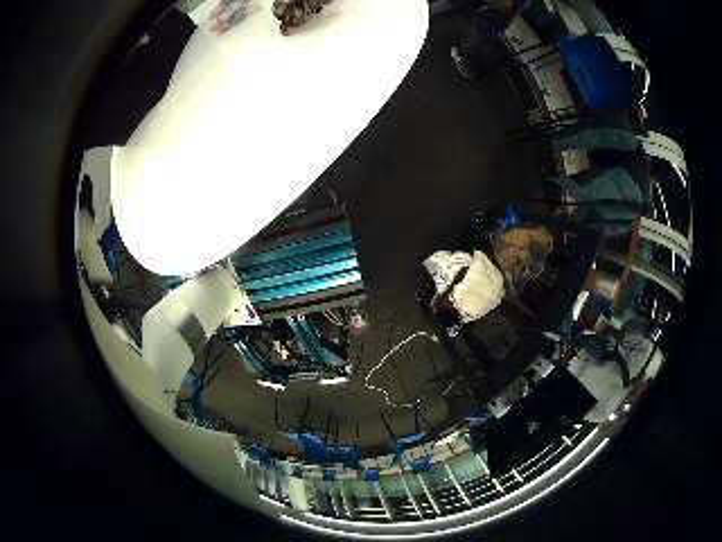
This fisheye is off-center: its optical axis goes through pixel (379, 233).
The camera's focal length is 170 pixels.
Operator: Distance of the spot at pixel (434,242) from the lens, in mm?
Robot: Close to 1094 mm.
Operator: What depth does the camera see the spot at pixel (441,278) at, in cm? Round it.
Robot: About 88 cm.
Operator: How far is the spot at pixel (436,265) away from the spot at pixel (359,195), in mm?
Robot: I'd say 592 mm.
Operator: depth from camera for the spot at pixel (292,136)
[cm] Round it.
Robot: Somewhere near 18 cm.
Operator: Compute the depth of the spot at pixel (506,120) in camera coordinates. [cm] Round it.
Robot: Around 103 cm.
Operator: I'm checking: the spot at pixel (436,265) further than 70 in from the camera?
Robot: no
